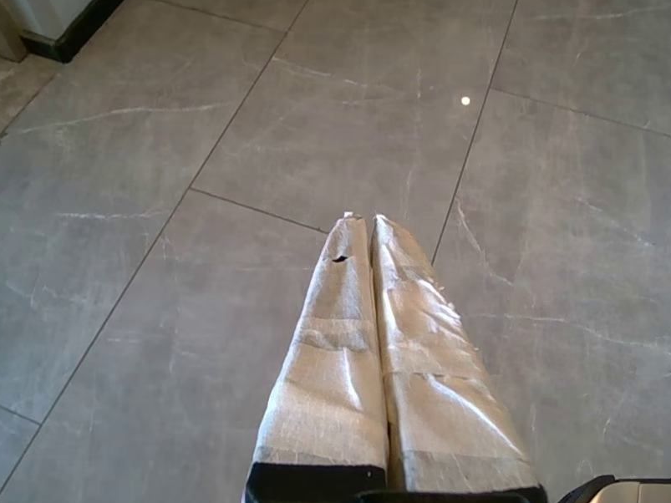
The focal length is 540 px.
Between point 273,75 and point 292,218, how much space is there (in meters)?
0.33

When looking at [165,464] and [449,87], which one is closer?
[165,464]

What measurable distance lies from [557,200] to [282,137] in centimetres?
47.6

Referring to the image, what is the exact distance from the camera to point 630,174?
93.7 cm

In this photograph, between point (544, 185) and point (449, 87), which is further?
point (449, 87)

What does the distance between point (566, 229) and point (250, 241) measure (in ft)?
1.65

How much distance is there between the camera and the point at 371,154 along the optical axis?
943 millimetres

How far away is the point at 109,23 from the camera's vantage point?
3.638 ft

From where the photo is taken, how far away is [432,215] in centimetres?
88.0

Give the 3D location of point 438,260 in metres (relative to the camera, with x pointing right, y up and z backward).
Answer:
(0.155, -0.014, -0.836)

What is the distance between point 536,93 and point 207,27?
0.66 meters

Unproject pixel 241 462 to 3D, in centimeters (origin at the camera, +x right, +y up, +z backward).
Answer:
(-11.9, -26.7, -67.5)

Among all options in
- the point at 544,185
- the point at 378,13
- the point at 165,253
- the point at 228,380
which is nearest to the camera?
the point at 228,380

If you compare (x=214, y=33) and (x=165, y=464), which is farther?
(x=214, y=33)

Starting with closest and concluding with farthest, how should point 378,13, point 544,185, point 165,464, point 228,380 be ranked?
point 165,464, point 228,380, point 544,185, point 378,13

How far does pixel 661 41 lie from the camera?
1117mm

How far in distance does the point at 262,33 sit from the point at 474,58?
424 mm

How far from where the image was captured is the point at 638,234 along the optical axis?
0.88m

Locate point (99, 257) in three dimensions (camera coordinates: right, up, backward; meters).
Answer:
(-0.365, -0.010, -0.823)

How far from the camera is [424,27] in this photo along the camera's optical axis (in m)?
1.12

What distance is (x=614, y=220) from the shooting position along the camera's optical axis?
88.7 centimetres

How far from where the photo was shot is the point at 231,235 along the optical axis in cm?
85.0

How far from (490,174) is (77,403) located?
727 millimetres
